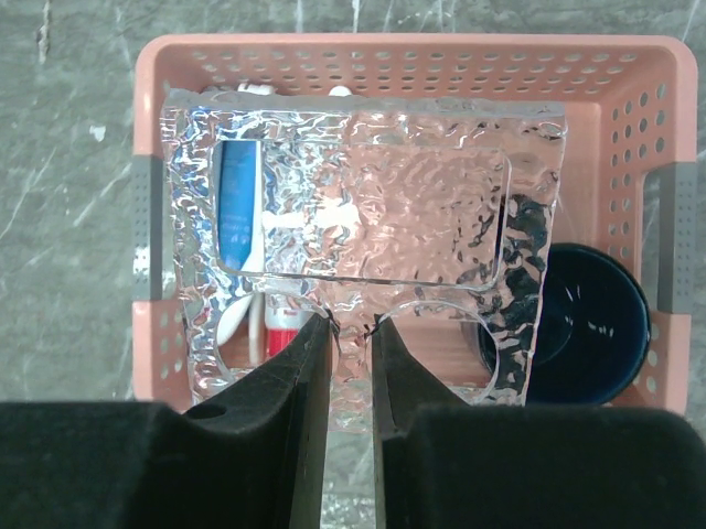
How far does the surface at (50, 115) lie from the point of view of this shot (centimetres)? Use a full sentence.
Looking through the camera, the surface at (50, 115) is about 35.2 centimetres away.
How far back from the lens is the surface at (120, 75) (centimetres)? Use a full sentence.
Relative to the camera, the surface at (120, 75) sits at a depth of 34.7 centimetres.
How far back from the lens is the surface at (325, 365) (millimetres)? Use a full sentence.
In camera coordinates, the surface at (325, 365) has a depth of 118 millimetres.
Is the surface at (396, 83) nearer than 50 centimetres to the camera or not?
yes
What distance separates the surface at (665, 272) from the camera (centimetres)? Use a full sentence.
Relative to the camera, the surface at (665, 272) sits at a depth of 24.7 centimetres.
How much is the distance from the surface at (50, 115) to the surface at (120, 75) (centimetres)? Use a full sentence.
The direct distance between the surface at (50, 115) and the surface at (120, 75) works out to 6.0 centimetres.
